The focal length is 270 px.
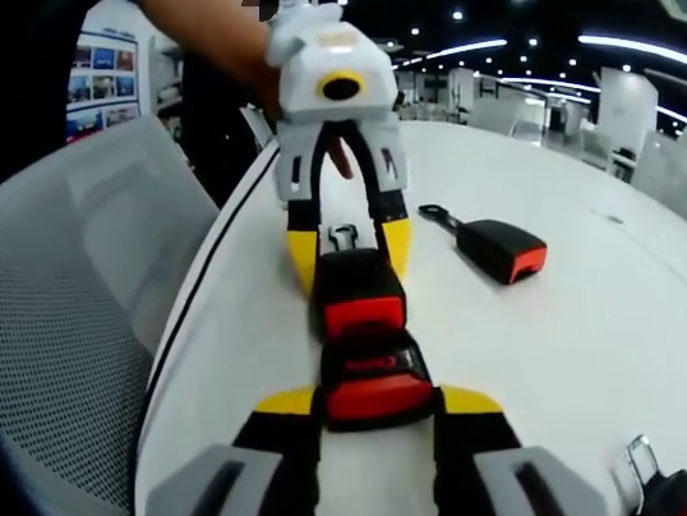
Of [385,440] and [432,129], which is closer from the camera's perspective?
[385,440]

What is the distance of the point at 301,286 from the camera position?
0.664 ft

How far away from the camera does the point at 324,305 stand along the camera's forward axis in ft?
0.46

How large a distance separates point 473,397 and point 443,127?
138.5 centimetres

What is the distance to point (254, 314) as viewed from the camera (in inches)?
7.10

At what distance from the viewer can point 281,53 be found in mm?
130

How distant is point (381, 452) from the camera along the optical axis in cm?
9.6

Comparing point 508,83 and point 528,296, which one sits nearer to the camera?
point 528,296

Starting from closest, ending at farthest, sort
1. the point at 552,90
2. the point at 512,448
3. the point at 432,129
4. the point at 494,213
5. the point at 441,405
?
the point at 512,448 → the point at 441,405 → the point at 494,213 → the point at 432,129 → the point at 552,90

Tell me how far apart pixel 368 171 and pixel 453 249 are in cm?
10.6

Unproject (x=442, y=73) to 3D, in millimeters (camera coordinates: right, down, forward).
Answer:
(2076, -4171, 4693)

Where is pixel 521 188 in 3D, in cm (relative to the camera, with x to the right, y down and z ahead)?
(30.1, -12.4, 37.8)

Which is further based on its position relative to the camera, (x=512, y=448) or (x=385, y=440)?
(x=385, y=440)

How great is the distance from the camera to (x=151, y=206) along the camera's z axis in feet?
0.79

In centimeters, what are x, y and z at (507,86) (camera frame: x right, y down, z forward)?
(343.2, -384.1, 418.0)

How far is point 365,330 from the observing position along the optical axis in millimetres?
137

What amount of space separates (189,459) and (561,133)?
6.40m

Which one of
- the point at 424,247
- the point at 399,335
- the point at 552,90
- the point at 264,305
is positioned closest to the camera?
the point at 399,335

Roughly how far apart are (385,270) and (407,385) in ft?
0.26

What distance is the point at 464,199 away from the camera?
1.075 ft

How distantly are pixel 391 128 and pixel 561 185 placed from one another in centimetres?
47.5

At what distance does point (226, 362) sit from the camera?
5.76 inches

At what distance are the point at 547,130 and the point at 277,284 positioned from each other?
6.39 m
